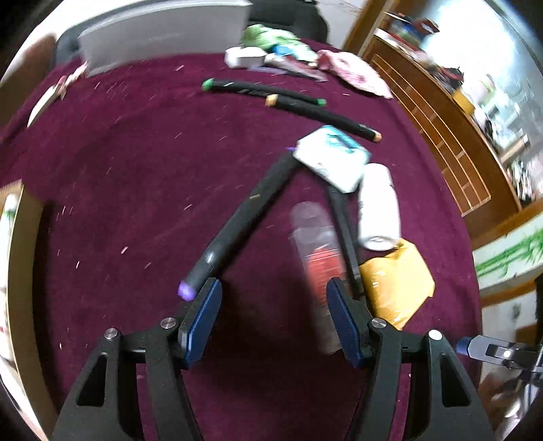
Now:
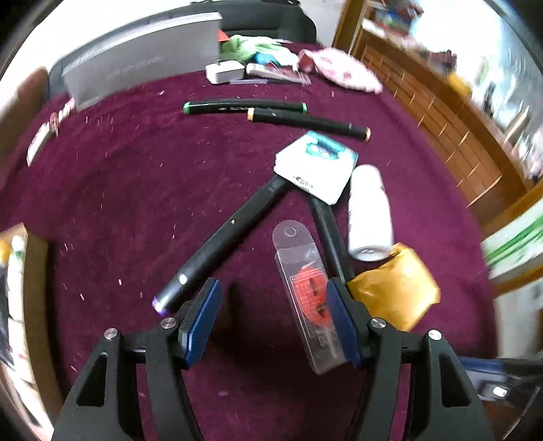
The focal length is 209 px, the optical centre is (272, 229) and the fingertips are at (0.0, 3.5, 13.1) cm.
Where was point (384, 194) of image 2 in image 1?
[393, 190]
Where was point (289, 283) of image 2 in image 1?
[305, 262]
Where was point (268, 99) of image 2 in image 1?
[285, 89]
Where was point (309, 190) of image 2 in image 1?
[326, 177]
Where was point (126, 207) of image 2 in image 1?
[136, 176]
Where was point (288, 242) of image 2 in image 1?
[307, 222]
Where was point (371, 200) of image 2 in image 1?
[381, 194]
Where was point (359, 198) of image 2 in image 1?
[370, 192]
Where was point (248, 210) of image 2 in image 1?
[268, 190]
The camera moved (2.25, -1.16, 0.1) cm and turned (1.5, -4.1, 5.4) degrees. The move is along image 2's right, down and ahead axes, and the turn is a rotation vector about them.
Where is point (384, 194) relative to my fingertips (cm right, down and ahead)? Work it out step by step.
Same point in image 1: (393, 190)
Lens distortion: too large to triangulate
Depth ~ 15.5 cm
Right of the camera ~ 9.3 cm
Down from the camera ~ -3.0 cm
From the fingertips = (right, down, depth) - fingertips = (9.3, -3.0, 15.5) - (0.0, 3.5, 13.1) = (9.3, -6.5, 2.4) cm
Would closing now pinch that exact spot? no
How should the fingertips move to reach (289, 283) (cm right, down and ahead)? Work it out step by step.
Same point in image 1: (305, 262)
Lens distortion: small
Corrected for the turn = (305, 262) rotated by (-1.5, 4.1, -5.4) degrees = (324, 264)
Disparity in x = 324 - 289 = 35 px
Pixels from centre = 324 - 272 = 52 px
Depth = (focal length * move right - pixels from centre * move ahead) / disparity = (209 * 2.25 - 52 * 0.1) / 35 = (470.25 - 5.2) / 35 = 465.05 / 35 = 13.3 cm
Right of the camera ~ 1.1 cm
Down from the camera ~ 3.6 cm
From the fingertips = (right, down, depth) - fingertips = (1.1, 3.6, 13.3) - (0.0, 3.5, 13.1) = (1.1, 0.1, 0.2) cm
Would closing now pinch that exact spot? yes
